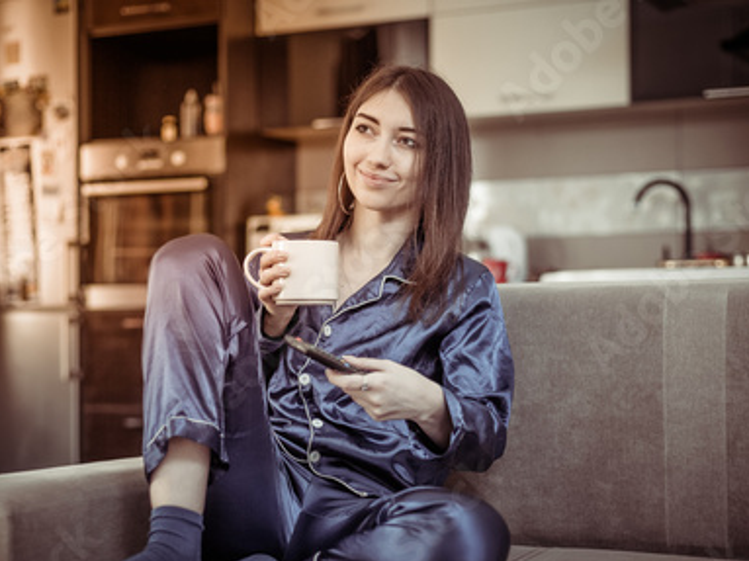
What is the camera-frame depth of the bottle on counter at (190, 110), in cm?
505.9
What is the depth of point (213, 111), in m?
4.95
